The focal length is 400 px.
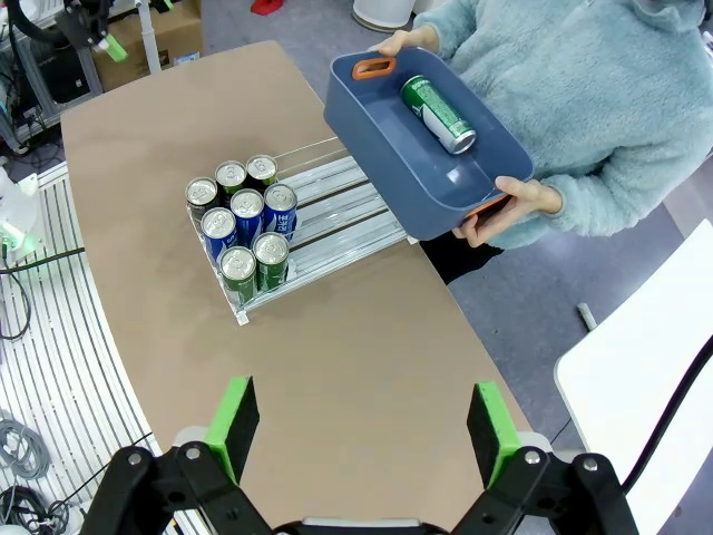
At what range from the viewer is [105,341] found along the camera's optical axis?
2.319 ft

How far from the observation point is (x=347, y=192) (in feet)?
2.598

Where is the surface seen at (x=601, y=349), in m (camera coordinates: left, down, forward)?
(-0.565, 0.167, 0.795)

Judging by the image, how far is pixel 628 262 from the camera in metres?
2.108

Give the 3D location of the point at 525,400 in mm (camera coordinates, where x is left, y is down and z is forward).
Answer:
(-777, 567, 1669)

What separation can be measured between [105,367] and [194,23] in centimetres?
174.0

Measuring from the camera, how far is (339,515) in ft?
1.883

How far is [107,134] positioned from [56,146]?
1365 millimetres

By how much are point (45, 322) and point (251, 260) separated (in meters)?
0.565

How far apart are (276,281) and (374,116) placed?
322mm

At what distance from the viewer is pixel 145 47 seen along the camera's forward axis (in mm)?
1499

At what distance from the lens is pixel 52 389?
25.55 inches

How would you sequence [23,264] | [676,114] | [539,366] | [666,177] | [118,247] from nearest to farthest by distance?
1. [676,114]
2. [666,177]
3. [118,247]
4. [23,264]
5. [539,366]

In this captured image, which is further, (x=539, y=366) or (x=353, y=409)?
(x=539, y=366)

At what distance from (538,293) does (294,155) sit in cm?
153.9

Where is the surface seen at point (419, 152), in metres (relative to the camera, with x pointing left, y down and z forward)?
(-0.106, -0.207, 0.639)

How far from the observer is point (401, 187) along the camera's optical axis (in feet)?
1.740

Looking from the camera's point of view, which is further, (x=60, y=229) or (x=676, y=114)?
(x=60, y=229)

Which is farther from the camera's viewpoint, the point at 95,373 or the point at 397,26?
the point at 397,26

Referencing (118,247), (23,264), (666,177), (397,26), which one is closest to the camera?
(666,177)

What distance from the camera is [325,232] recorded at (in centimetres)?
74.9

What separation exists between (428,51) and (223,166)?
0.399 meters

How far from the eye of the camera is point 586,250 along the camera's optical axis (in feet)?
6.740
